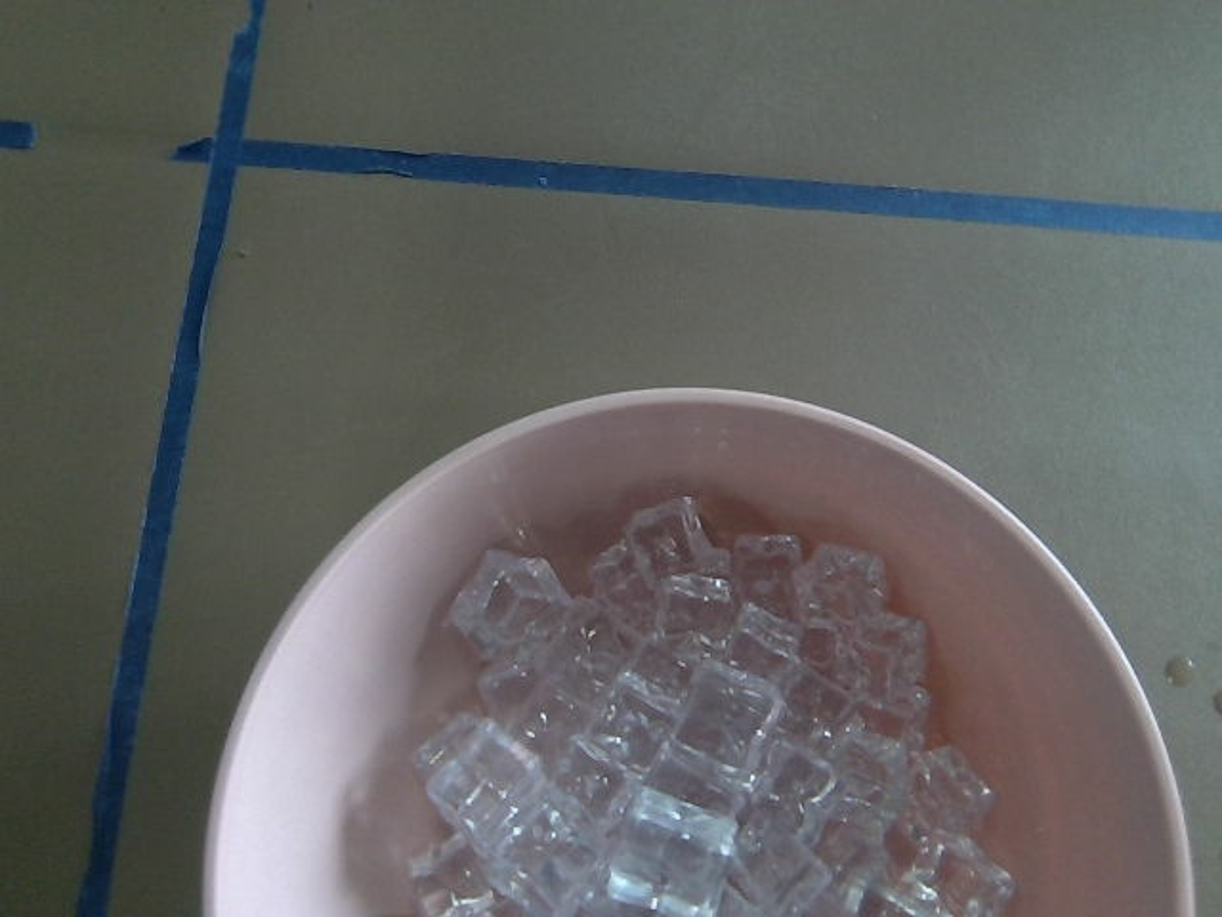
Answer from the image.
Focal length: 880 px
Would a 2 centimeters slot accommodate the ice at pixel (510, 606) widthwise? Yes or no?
no
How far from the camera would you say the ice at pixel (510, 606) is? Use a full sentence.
The camera sees the ice at pixel (510, 606) at a depth of 25.0 centimeters.
